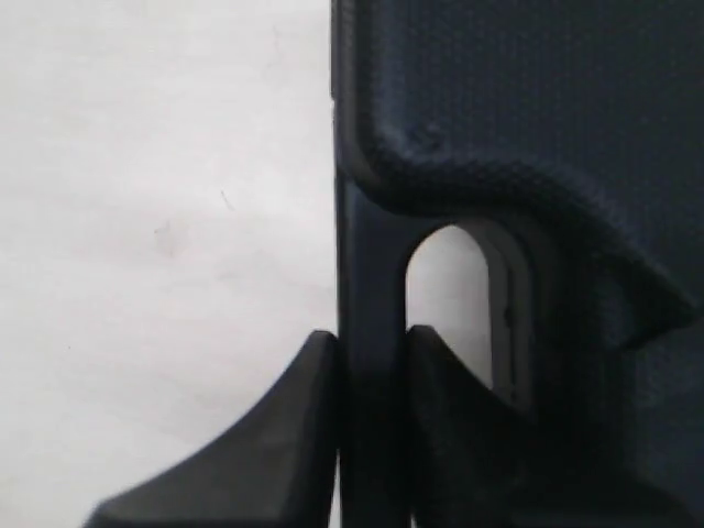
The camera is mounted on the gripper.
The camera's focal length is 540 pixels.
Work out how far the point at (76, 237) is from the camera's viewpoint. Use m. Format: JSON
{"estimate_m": 0.257}
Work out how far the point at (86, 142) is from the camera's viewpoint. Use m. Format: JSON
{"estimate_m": 0.258}
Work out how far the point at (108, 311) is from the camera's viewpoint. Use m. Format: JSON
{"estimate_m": 0.249}
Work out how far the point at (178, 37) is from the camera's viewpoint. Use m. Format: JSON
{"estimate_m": 0.249}
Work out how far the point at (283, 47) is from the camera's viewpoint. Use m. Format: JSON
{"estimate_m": 0.235}
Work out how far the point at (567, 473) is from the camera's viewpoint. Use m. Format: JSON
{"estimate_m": 0.062}
